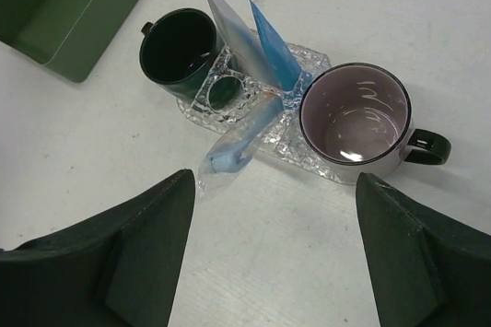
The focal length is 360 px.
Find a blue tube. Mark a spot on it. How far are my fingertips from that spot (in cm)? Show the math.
Where the fingertips would meet: pixel (273, 180), depth ~ 14.9 cm
Blue tube: pixel (275, 53), depth ~ 29.3 cm
Forward = object depth - fingertip depth = 29.3 - 14.9 = 14.4 cm
Right of the fingertips ~ -0.1 cm
Down from the fingertips ~ -8.4 cm
Straight-line distance = sqrt(forward**2 + right**2 + down**2) = sqrt(14.4**2 + (-0.1)**2 + (-8.4)**2) = 16.7 cm
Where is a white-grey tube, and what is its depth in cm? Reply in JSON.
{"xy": [229, 26], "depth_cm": 27.8}
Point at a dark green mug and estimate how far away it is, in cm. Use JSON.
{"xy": [177, 53], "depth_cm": 42.8}
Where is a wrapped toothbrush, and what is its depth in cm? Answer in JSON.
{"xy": [237, 145], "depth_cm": 24.2}
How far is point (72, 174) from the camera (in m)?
0.47
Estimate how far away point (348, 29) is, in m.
0.42
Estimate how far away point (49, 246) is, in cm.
7.1
